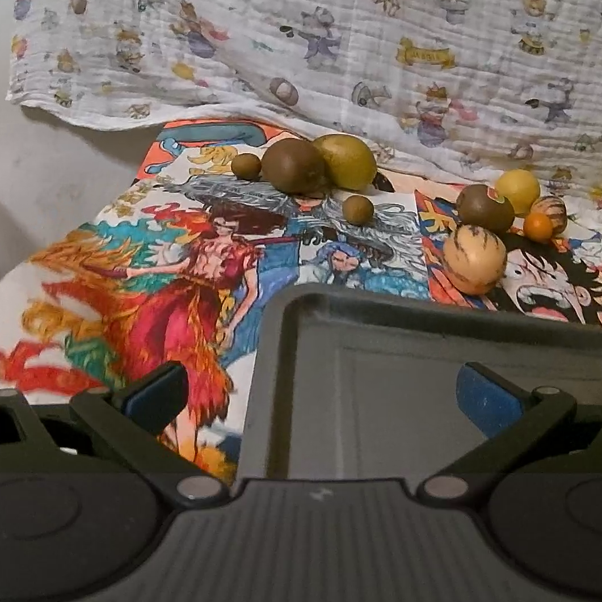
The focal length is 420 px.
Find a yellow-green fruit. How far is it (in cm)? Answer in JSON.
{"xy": [348, 157], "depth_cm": 40.8}
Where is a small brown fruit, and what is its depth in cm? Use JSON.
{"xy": [248, 165], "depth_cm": 39.8}
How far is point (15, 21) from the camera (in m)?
0.411
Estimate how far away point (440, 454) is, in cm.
19.5
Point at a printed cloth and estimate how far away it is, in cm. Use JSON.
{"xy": [471, 21], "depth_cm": 40.9}
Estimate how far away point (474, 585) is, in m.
0.037
